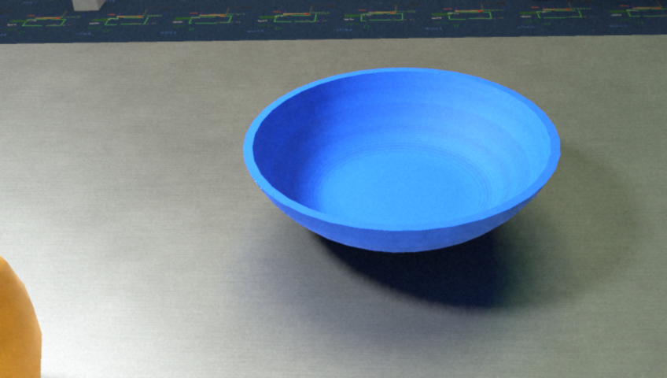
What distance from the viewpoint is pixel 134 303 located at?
259 mm

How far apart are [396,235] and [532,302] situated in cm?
4.7

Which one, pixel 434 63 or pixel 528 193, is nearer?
pixel 528 193

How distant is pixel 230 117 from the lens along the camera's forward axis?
35.2cm

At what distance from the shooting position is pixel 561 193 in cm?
29.7

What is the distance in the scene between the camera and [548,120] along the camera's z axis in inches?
11.25

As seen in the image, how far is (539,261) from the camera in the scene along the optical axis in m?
0.27

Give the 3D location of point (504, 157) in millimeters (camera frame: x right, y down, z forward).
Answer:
(60, -11, 297)

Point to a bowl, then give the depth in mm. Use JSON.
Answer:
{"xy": [401, 157], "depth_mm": 313}

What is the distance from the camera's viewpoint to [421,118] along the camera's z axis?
1.050 ft

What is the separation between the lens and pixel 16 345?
187 millimetres

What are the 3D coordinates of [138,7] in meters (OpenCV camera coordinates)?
(-0.490, -0.455, 2.139)

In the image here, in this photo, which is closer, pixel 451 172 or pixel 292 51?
pixel 451 172

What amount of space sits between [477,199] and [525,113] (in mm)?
35

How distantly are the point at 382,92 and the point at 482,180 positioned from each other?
5.4 cm

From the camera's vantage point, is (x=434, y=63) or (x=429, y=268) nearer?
(x=429, y=268)

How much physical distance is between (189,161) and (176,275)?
68mm

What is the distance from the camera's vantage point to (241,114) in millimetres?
354
